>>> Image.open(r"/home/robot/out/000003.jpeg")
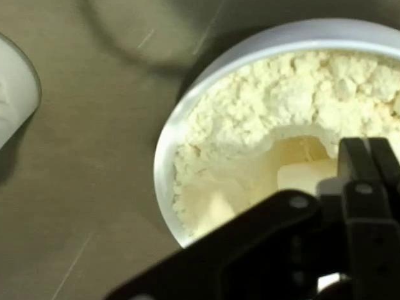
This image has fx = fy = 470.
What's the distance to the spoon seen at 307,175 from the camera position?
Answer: 20.7 cm
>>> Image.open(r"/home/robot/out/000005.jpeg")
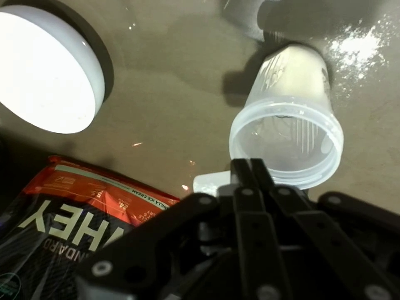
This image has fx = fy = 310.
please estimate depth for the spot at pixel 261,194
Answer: 12.8 cm
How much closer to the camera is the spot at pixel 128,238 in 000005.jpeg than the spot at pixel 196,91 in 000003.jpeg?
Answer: 10.2 cm
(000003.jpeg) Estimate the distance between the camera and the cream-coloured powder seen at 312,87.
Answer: 19.6 cm
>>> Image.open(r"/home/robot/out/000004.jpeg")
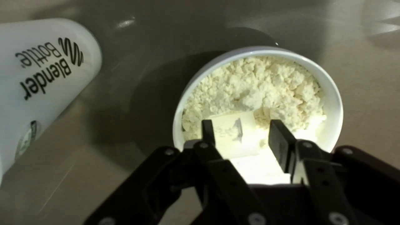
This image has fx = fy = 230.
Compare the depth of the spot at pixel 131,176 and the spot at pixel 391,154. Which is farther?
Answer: The spot at pixel 391,154
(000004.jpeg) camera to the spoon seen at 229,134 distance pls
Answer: 21.4 cm
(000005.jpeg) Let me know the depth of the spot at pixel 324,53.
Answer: 31.9 cm
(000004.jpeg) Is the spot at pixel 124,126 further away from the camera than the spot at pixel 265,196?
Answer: Yes
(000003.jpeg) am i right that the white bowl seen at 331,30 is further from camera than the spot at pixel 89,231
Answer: No
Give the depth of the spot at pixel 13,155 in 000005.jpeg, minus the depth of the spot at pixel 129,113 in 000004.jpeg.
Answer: 35.1 cm
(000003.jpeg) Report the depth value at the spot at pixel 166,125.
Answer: 21.0 cm
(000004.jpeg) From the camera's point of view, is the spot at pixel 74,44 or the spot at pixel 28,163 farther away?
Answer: The spot at pixel 28,163
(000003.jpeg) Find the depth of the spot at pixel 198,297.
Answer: 9.1 cm
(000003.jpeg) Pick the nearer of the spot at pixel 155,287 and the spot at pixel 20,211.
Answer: The spot at pixel 155,287
